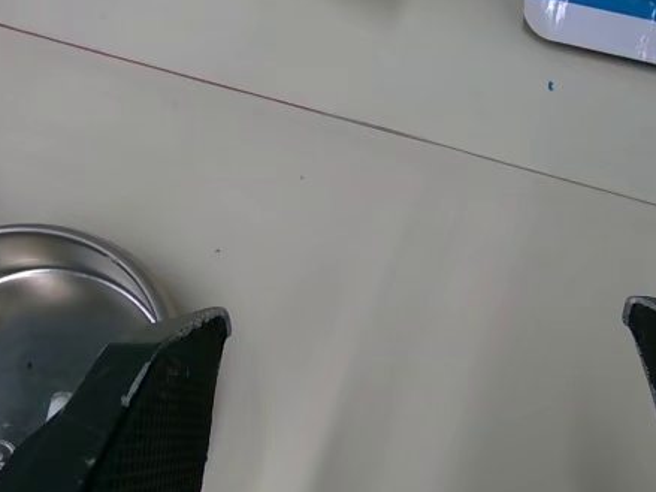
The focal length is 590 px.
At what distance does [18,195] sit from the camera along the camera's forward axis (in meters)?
0.24

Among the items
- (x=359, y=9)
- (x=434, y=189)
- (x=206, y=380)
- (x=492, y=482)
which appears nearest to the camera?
(x=206, y=380)

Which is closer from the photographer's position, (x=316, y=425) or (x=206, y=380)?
(x=206, y=380)

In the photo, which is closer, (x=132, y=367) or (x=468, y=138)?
(x=132, y=367)

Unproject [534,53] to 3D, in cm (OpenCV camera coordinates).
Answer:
(10.4, -9.7, 29.0)

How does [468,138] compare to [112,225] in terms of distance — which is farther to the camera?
[468,138]

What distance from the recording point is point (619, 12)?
0.882 ft

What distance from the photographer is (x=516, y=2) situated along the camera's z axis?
0.31m

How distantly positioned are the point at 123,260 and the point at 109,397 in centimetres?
13.8

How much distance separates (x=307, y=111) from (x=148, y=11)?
0.11 meters

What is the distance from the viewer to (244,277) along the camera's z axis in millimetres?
215

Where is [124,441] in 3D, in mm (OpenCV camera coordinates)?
(-22, 21, 63)

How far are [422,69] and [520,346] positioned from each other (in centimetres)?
14.9

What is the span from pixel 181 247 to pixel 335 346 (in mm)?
71

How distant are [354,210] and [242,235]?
0.147ft

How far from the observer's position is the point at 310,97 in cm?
27.1

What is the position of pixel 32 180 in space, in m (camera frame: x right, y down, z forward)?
(-0.118, -0.026, 0.243)

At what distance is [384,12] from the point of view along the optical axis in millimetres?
308

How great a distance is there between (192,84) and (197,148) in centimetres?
4.1

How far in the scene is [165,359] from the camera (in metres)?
0.07

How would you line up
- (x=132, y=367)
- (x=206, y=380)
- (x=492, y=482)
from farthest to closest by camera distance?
(x=492, y=482), (x=206, y=380), (x=132, y=367)

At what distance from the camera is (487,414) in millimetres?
182

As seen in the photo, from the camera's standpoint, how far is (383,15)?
0.31 meters
